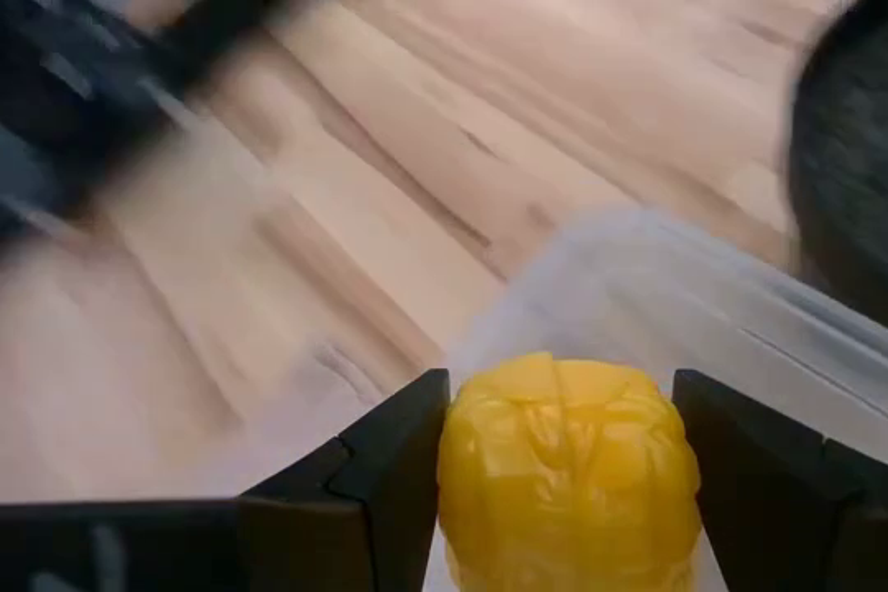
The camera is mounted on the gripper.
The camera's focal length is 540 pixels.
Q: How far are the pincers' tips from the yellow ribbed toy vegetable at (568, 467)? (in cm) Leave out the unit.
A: 3.0
